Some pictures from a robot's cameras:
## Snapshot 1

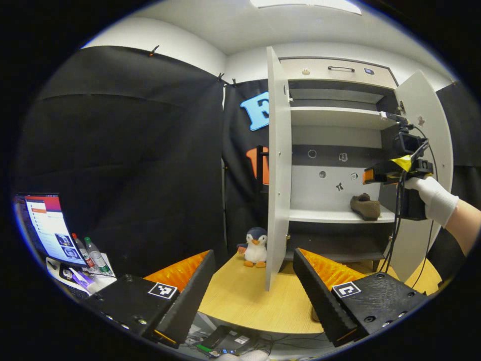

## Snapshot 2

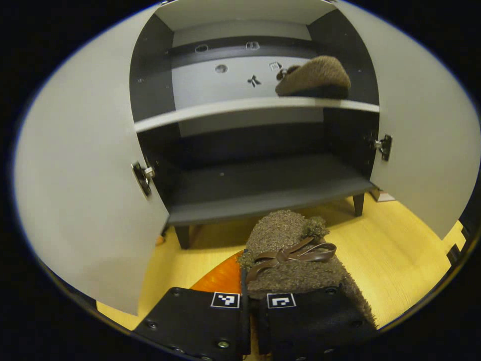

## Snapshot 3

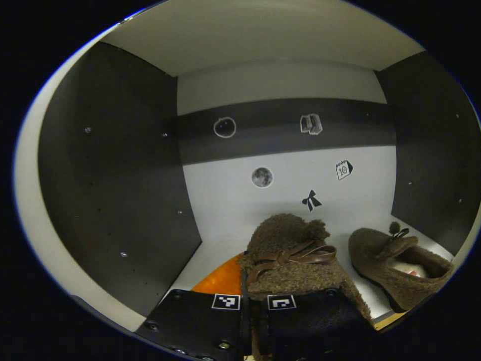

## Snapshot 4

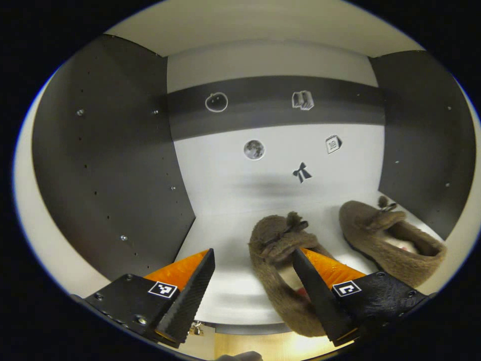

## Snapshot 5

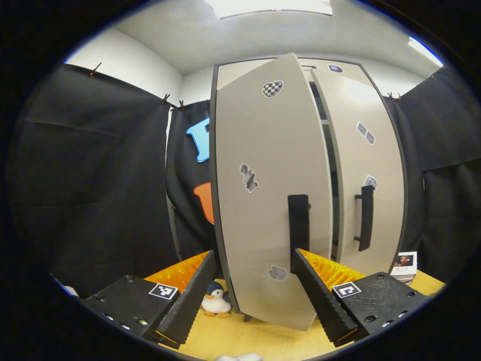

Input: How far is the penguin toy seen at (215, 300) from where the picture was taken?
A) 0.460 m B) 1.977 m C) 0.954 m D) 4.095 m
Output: A
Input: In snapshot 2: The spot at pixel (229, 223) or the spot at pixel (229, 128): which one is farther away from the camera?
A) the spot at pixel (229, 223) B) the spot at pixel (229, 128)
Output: B
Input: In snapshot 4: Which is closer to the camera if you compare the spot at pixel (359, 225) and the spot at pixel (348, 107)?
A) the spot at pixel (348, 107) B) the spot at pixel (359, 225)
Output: B
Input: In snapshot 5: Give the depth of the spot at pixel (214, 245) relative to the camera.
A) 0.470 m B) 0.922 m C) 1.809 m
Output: B
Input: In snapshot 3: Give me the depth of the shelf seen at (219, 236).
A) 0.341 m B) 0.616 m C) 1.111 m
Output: A
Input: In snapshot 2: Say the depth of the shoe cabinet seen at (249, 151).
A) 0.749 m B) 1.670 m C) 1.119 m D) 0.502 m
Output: D
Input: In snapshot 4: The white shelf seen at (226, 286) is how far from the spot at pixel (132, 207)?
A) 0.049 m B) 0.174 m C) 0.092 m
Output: B
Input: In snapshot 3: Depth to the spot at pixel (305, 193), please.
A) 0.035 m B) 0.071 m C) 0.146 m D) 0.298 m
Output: D
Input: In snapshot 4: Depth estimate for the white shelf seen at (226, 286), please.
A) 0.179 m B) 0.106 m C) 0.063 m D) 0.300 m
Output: A
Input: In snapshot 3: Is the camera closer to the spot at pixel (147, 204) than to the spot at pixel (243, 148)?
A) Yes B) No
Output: A
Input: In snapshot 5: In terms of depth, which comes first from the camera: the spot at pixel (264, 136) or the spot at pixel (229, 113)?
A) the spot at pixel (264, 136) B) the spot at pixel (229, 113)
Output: A
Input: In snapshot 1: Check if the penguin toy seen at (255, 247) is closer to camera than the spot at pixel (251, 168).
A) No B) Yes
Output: B
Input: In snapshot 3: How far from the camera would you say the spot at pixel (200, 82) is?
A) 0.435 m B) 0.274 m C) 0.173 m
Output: B
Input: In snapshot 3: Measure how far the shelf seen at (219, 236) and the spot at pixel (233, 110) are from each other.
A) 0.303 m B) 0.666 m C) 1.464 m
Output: A
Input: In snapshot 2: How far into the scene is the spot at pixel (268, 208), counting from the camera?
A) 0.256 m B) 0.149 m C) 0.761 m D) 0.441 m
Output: A
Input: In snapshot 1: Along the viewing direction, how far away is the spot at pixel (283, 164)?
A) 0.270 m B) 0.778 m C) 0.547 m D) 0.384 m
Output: D
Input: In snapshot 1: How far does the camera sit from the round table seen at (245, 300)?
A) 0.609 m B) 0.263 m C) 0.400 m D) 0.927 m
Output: C
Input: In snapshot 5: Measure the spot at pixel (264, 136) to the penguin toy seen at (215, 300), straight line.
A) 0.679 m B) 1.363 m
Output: A
